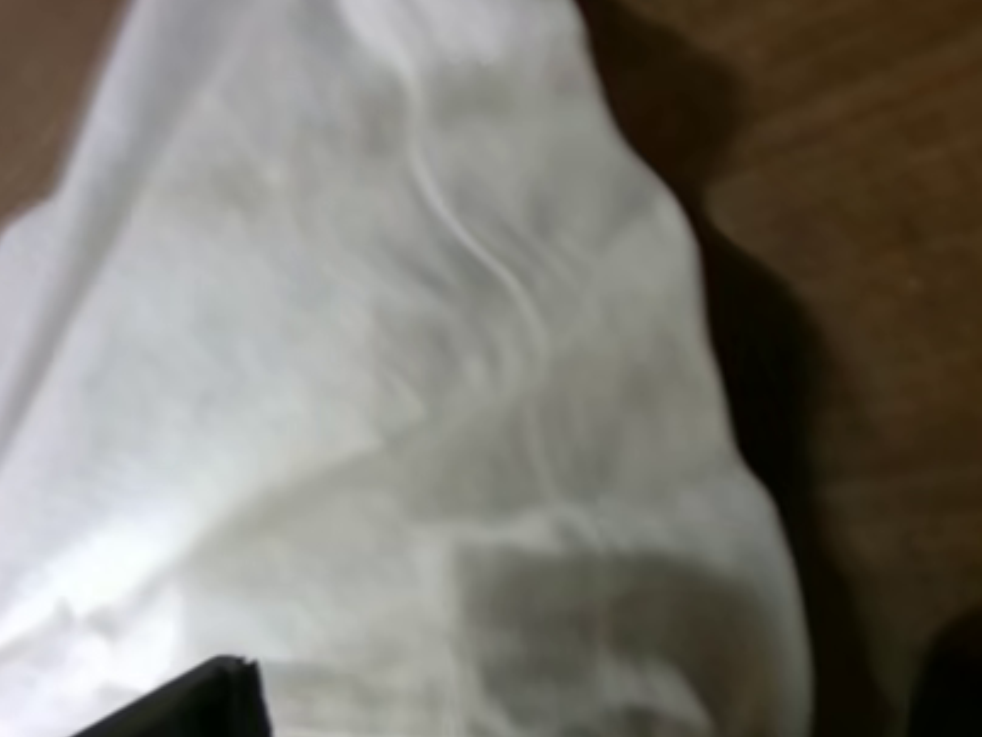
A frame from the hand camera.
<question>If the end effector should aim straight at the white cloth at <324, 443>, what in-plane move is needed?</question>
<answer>Aiming the tool tip at the white cloth at <324, 443> without moving forward requires 0.04 meters to the left and 0.01 meters up.</answer>
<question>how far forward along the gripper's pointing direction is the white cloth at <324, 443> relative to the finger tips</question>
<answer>Depth-wise, along the approach, the white cloth at <324, 443> lies in front of the fingers by 0.05 meters.</answer>
